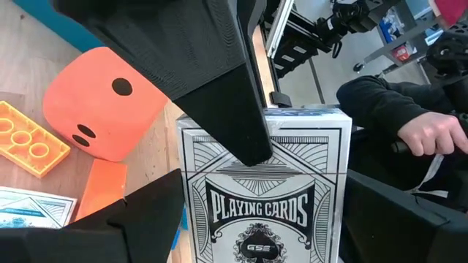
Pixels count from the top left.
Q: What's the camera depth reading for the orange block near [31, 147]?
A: 0.199m
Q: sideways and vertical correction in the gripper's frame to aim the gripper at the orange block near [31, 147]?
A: 0.184m to the left and 0.023m down
